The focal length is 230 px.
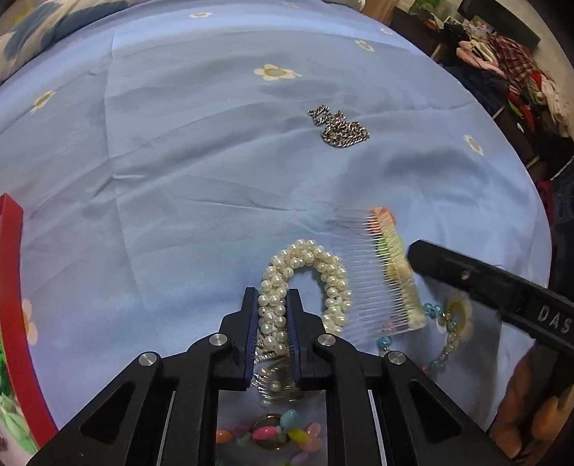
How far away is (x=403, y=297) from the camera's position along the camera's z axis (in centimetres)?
12.8

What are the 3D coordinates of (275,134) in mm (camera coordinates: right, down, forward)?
(-8, -79, 173)

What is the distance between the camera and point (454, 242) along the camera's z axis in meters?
0.17

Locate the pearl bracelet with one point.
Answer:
(303, 286)

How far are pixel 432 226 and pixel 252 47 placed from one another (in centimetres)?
30.1

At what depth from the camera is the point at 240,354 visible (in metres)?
0.07

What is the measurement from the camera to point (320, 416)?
0.10 meters

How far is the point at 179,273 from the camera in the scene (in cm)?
11.5

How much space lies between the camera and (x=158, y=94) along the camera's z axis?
0.543 ft

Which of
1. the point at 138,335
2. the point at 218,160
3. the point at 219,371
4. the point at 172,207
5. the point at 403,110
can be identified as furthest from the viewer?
the point at 403,110

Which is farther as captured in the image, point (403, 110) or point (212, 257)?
point (403, 110)

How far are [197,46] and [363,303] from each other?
342mm

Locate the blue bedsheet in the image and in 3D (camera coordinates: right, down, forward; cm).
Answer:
(206,170), at (-5.4, -4.2, 14.5)

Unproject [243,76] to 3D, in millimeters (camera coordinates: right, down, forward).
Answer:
(-43, -164, 199)

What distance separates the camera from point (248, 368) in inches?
2.68

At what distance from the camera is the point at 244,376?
0.06 meters

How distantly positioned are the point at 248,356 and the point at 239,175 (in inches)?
4.44

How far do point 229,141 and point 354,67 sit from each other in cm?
25.4

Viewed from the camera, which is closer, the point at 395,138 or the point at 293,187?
the point at 293,187
